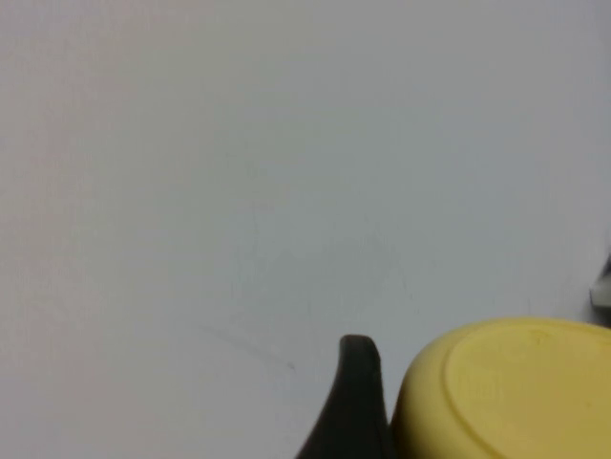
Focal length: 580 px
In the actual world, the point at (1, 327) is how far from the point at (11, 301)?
0.7 inches

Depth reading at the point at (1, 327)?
15.6 inches

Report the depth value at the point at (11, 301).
15.7 inches

